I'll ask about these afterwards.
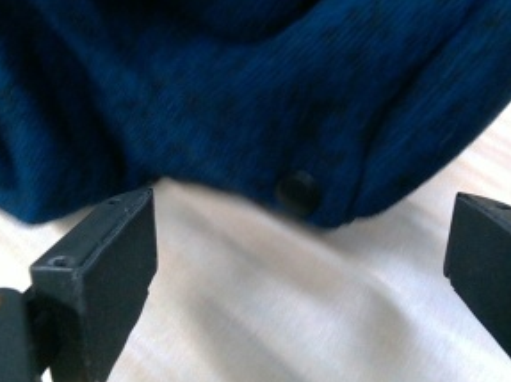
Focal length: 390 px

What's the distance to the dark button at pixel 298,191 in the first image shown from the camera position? ~10.2 cm
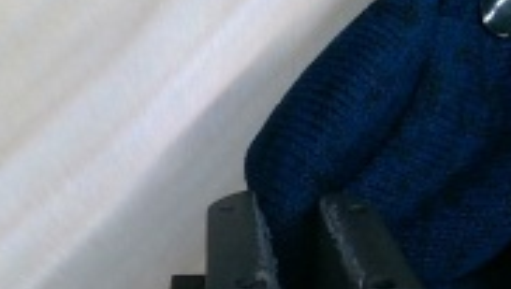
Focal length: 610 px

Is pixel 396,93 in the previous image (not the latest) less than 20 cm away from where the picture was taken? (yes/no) yes
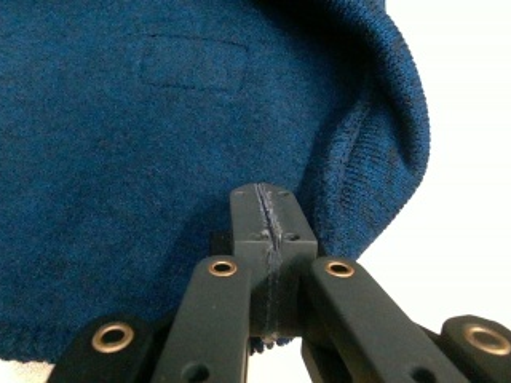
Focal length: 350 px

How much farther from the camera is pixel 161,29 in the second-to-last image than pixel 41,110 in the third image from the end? 5.4 cm
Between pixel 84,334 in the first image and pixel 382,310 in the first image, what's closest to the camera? pixel 84,334 in the first image
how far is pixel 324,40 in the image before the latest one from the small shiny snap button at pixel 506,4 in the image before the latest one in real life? ~5.4 cm
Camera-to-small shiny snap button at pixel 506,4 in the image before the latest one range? ~11.8 cm
